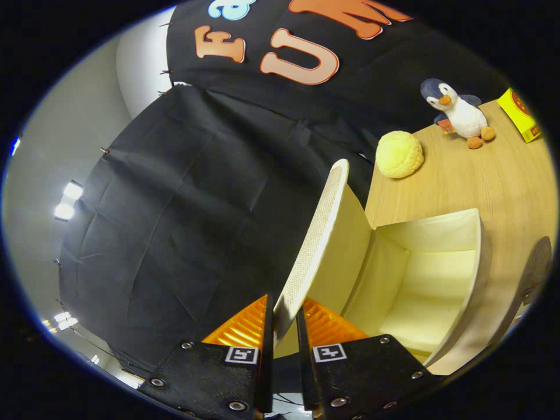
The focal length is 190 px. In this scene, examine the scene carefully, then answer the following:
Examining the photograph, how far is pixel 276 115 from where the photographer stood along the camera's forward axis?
96.9 centimetres

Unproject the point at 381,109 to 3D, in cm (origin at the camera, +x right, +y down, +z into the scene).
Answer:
(45.4, -52.8, 66.1)

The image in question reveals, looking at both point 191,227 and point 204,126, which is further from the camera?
point 204,126

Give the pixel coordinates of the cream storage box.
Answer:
(426, 280)

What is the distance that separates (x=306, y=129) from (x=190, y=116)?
2.216 feet

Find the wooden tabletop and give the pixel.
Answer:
(484, 169)

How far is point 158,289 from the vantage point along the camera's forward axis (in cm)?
68.2

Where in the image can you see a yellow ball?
(399, 154)

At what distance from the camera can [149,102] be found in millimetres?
941

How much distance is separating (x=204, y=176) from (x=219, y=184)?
8.9 centimetres

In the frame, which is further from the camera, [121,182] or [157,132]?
[157,132]

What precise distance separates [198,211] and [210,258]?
251 millimetres

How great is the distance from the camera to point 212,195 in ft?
2.798

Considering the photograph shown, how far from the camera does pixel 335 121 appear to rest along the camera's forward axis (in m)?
0.906

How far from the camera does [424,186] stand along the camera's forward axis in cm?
43.2

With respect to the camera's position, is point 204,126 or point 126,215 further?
point 204,126

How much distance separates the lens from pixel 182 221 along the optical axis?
785 mm

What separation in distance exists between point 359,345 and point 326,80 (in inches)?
36.55

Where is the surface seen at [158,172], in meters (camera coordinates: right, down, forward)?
(-0.593, -0.219, 0.791)

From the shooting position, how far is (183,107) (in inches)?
35.05
